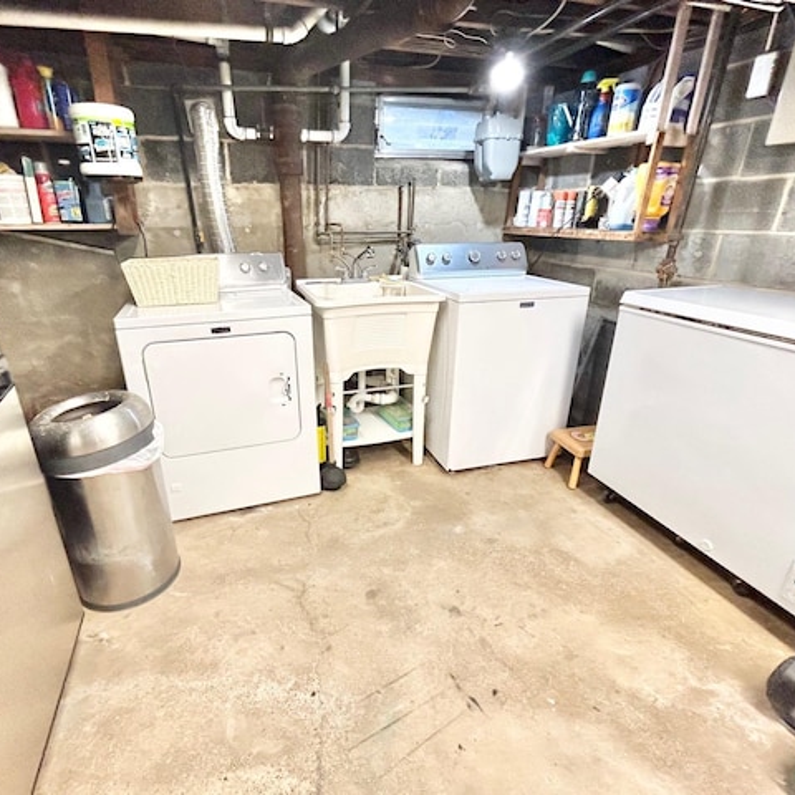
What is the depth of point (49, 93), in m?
1.937
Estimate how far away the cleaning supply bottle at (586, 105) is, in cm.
236.7
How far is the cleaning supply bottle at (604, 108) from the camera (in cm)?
228.5
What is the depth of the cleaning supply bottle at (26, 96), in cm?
190.5
